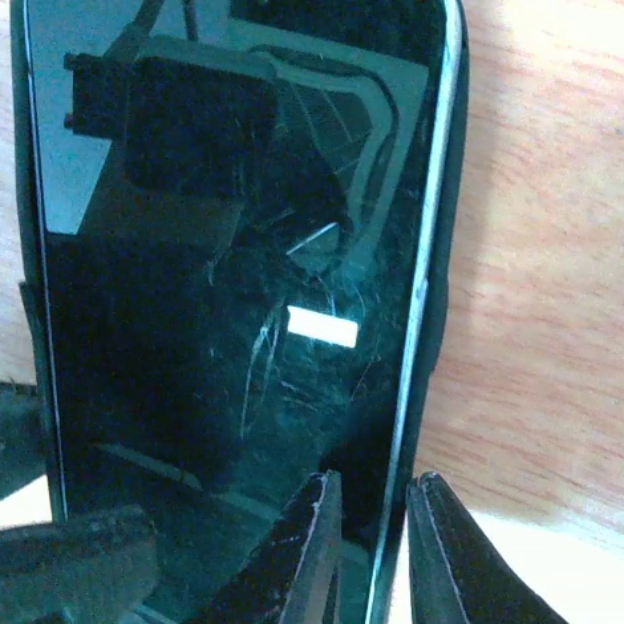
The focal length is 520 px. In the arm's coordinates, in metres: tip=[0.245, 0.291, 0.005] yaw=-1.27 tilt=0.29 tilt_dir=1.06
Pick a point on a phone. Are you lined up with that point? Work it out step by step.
Phone: at (238, 173)
Where the gripper would land: (375, 499)
Offset right in the image ≈ -0.022 m
Offset up in the image ≈ 0.058 m
Image right, in the arm's axes = (cos(yaw), sin(yaw)) = (cos(-1.27), sin(-1.27)) = (0.296, -0.955)
Image up, in the arm's axes = (-sin(yaw), cos(yaw)) = (0.955, 0.296)
Move = offset right · image right + offset up · image up = -0.022 · (0.296, -0.955) + 0.058 · (0.955, 0.296) = (0.049, 0.038) m
New position = tip + move = (0.245, 0.291) + (0.049, 0.038) = (0.294, 0.329) m
Distance to move = √(0.049² + 0.038²) = 0.062 m
Lined up (within 0.02 m)? 0.062 ≥ 0.02, so no
